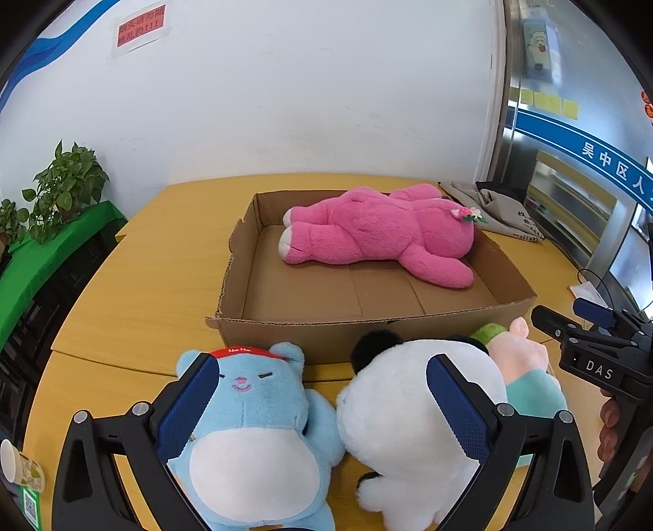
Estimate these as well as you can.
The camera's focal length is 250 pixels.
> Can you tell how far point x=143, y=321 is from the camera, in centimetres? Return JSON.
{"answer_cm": 32.8}
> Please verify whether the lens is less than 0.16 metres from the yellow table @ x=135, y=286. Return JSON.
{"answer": false}
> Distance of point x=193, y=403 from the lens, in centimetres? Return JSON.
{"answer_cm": 7.8}
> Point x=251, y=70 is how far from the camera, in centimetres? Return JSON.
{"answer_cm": 60.2}
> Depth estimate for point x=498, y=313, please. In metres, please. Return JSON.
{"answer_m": 0.275}
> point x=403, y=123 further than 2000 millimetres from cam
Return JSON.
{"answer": false}
